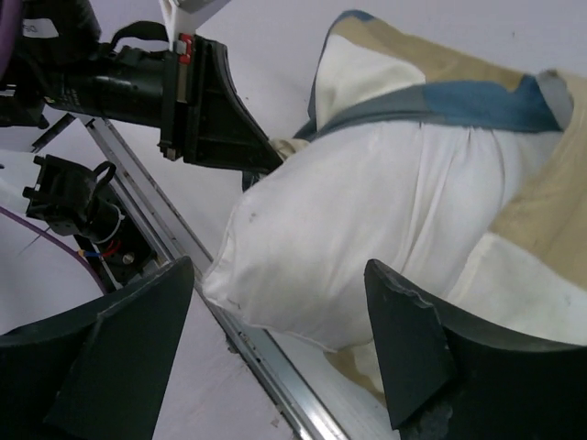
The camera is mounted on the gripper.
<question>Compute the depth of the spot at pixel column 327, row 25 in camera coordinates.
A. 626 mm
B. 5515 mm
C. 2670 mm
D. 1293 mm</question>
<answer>A. 626 mm</answer>
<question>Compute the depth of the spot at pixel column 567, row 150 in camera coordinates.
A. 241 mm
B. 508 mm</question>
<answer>A. 241 mm</answer>
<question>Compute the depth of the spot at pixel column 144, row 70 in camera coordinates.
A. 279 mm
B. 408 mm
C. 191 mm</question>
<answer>A. 279 mm</answer>
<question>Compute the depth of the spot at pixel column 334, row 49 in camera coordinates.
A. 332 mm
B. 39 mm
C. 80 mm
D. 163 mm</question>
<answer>A. 332 mm</answer>
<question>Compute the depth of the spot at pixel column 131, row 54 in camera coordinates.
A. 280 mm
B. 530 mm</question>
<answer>A. 280 mm</answer>
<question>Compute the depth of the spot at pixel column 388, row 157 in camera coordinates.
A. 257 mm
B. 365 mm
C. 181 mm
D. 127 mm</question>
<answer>A. 257 mm</answer>
